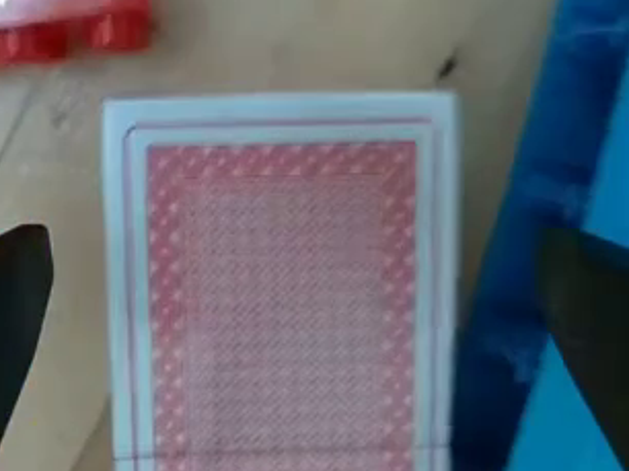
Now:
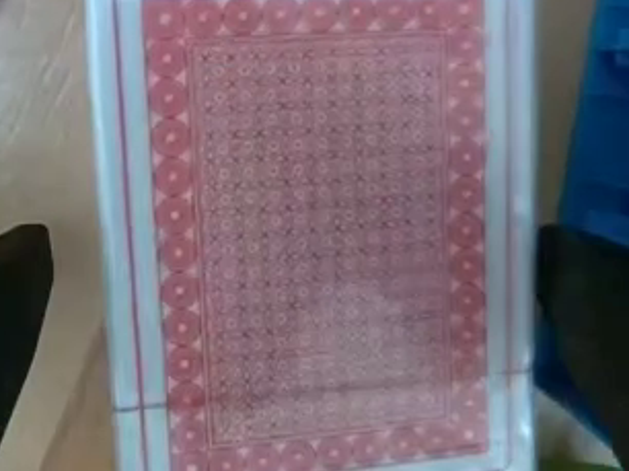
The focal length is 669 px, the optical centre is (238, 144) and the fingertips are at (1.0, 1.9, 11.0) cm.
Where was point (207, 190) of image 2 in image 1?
[191, 293]
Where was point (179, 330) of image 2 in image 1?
[166, 398]
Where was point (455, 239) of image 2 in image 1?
[389, 338]
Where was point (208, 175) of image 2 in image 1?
[192, 281]
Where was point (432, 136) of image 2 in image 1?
[372, 257]
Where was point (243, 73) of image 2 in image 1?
[222, 204]
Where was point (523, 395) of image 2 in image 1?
[443, 466]
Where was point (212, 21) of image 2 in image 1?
[199, 165]
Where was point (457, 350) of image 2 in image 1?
[389, 426]
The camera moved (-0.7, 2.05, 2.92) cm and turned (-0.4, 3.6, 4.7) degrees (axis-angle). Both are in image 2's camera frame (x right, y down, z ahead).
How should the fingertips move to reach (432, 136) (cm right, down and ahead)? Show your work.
In image 1: (372, 257)
Lens distortion: small
Without the rotation = (372, 257) rotated by (0.4, -3.6, -4.7) degrees = (337, 241)
Parallax in y = 241 - 136 = 105 px
Pixels from centre = 241 - 144 = 97 px
Depth = (focal length * move down - pixels from centre * move ahead) / parallax = (669 * 2.05 - 97 * 2.92) / 105 = (1371.45 - 283.24) / 105 = 1088.21 / 105 = 10.4 cm
Right of the camera = (x - centre x) * depth / focal length = (432 - 238) * 10.4 / 669 = 3.0 cm
Down from the camera = (y - centre y) * depth / focal length = (136 - 144) * 10.4 / 669 = -0.1 cm
Offset = (right, down, depth) - fingertips = (3.0, -0.1, 10.4) - (1.0, 1.9, 11.0) = (2.0, -2.0, -0.6) cm
Would closing now pinch that exact spot? no
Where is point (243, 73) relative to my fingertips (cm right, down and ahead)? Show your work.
In image 1: (222, 204)
Lens distortion: small
Without the rotation = (222, 204) rotated by (0.4, -3.6, -4.7) degrees = (185, 202)
Parallax in y = 202 - 73 = 129 px
Pixels from centre = 202 - 144 = 58 px
Depth = (focal length * move down - pixels from centre * move ahead) / parallax = (669 * 2.05 - 58 * 2.92) / 129 = (1371.45 - 169.36) / 129 = 1202.09 / 129 = 9.3 cm
Right of the camera = (x - centre x) * depth / focal length = (243 - 238) * 9.3 / 669 = 0.1 cm
Down from the camera = (y - centre y) * depth / focal length = (73 - 144) * 9.3 / 669 = -1.0 cm
Offset = (right, down, depth) - fingertips = (0.1, -1.0, 9.3) - (1.0, 1.9, 11.0) = (-0.9, -2.9, -1.7) cm
Would closing now pinch that exact spot? no
